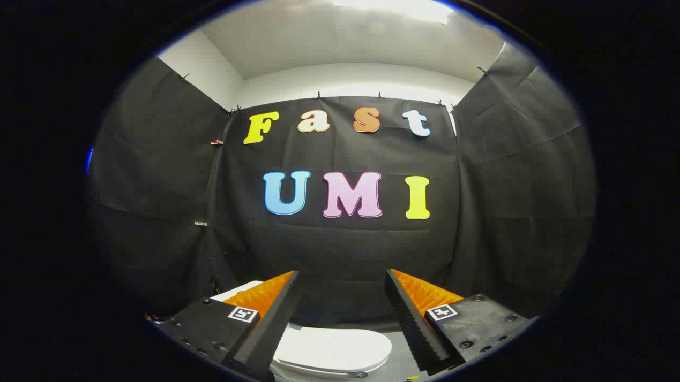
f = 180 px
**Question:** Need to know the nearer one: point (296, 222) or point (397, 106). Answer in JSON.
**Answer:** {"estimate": "point (296, 222)"}

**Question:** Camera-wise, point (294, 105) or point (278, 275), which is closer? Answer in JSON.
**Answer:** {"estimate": "point (278, 275)"}

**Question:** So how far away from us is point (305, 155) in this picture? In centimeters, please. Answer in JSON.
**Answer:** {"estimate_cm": 119.7}

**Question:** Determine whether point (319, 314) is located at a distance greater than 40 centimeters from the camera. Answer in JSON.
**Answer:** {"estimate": true}

